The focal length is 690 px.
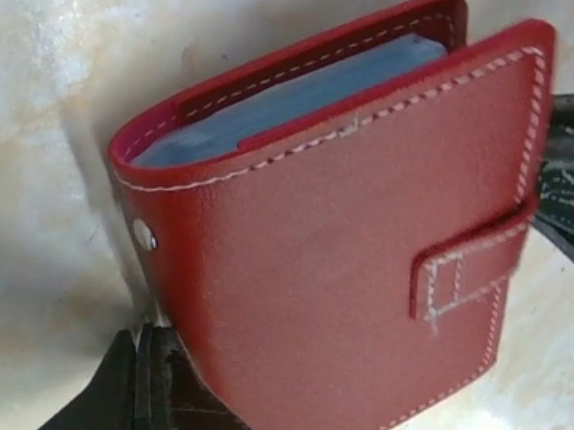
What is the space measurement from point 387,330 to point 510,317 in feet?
0.414

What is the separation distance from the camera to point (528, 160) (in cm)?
14.4

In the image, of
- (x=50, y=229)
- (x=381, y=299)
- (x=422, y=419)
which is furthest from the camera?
(x=422, y=419)

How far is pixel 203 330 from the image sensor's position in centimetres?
13.2

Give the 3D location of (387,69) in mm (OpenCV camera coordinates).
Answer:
(17, -26, 130)

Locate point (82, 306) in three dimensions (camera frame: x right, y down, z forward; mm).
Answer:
(-41, 18, 134)

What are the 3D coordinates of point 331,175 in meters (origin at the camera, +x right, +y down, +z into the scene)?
(0.007, -0.007, 0.123)

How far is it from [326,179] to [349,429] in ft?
0.253

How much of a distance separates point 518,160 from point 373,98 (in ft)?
0.129

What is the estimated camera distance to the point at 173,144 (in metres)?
0.119

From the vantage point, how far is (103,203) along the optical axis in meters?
0.126

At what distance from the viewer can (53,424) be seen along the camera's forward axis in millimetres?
89

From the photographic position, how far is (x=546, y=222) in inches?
6.81

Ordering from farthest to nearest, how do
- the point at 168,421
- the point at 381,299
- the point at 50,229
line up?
the point at 381,299 > the point at 50,229 > the point at 168,421

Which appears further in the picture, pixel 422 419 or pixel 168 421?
pixel 422 419

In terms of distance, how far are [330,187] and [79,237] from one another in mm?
47

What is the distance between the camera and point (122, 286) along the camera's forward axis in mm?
139

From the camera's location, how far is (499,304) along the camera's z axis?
0.171 meters

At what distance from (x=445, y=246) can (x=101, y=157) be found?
0.233 feet

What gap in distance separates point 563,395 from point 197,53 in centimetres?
29.1

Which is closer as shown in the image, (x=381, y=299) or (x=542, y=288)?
(x=381, y=299)

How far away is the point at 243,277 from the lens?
0.419 ft
